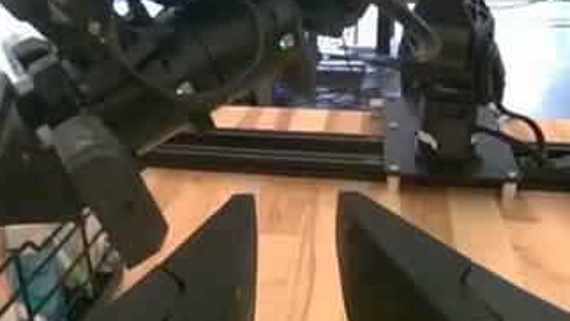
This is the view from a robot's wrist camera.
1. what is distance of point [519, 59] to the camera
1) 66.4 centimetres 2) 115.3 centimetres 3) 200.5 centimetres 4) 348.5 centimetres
4)
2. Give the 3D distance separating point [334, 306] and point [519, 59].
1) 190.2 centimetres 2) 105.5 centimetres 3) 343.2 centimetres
3)
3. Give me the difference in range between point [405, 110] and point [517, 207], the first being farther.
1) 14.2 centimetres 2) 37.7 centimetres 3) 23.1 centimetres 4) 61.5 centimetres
1)
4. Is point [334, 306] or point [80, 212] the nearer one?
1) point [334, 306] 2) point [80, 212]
2)
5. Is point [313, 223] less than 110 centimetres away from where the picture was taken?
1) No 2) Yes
2)
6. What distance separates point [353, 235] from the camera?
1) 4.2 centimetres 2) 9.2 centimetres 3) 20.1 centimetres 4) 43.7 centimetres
2)
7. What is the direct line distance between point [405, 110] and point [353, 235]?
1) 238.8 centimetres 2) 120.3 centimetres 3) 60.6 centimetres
3)
